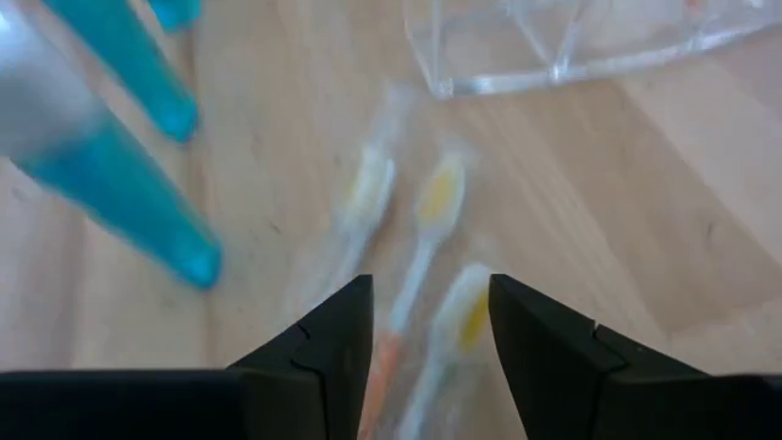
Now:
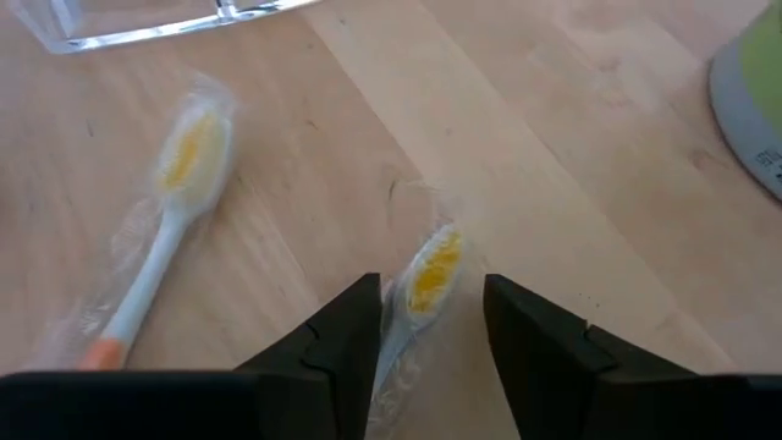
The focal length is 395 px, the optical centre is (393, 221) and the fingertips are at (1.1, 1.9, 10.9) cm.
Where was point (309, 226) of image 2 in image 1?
[637, 253]
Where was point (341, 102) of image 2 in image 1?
[655, 153]
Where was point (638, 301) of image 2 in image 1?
out of view
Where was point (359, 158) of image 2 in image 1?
[677, 201]
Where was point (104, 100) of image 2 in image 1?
[470, 134]
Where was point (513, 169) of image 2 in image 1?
out of view
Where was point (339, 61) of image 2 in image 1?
[650, 119]
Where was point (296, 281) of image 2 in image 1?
[632, 298]
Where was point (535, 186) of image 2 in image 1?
out of view
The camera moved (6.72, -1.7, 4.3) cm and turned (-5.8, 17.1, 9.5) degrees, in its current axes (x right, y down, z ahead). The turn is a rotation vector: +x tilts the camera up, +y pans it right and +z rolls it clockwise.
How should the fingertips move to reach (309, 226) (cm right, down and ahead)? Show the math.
In image 1: (637, 253)
Lens distortion: small
Corrected for the turn = (637, 253) rotated by (5.8, -17.1, -9.5) degrees = (495, 185)
Disparity in x = 495 - 309 = 186 px
Pixels from centre = 495 - 393 = 102 px
Depth = (focal length · move right - pixels from centre · move ahead) / disparity = (395 · 6.72 - 102 · 4.3) / 186 = (2654.4 - 438.6) / 186 = 2215.8 / 186 = 11.9 cm
Right of the camera = (x - centre x) · depth / focal length = (309 - 393) · 11.9 / 395 = -2.5 cm
Down from the camera = (y - centre y) · depth / focal length = (226 - 221) · 11.9 / 395 = 0.2 cm
Offset = (right, down, depth) - fingertips = (-2.5, 0.2, 11.9) - (1.1, 1.9, 10.9) = (-3.6, -1.7, 1.0) cm
Between the fingers? no
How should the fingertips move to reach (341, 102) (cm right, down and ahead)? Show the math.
In image 1: (655, 153)
Lens distortion: small
Corrected for the turn = (655, 153) rotated by (5.8, -17.1, -9.5) degrees = (499, 93)
Disparity in x = 499 - 341 = 158 px
Pixels from centre = 499 - 393 = 106 px
Depth = (focal length · move right - pixels from centre · move ahead) / disparity = (395 · 6.72 - 106 · 4.3) / 158 = (2654.4 - 455.8) / 158 = 2198.6 / 158 = 13.9 cm
Right of the camera = (x - centre x) · depth / focal length = (341 - 393) · 13.9 / 395 = -1.8 cm
Down from the camera = (y - centre y) · depth / focal length = (102 - 221) · 13.9 / 395 = -4.2 cm
Offset = (right, down, depth) - fingertips = (-1.8, -4.2, 13.9) - (1.1, 1.9, 10.9) = (-2.9, -6.1, 3.0) cm
Between the fingers? no
